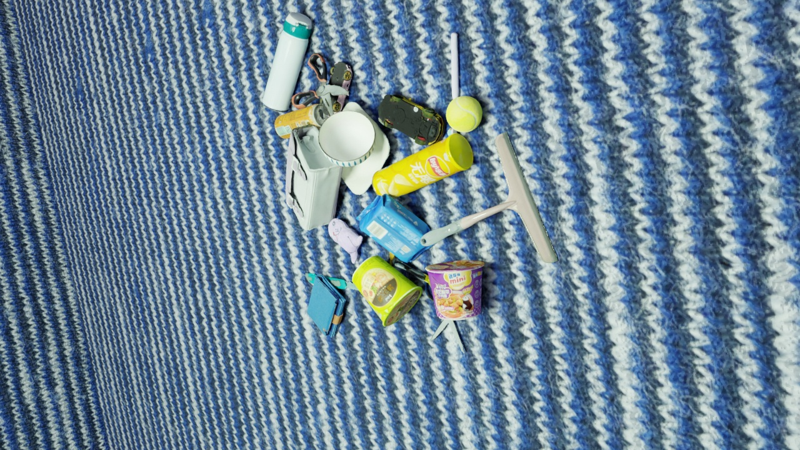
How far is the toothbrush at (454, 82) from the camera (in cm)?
107.4
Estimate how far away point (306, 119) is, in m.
1.31
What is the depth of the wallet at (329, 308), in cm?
140.9
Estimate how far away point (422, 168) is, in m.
1.09
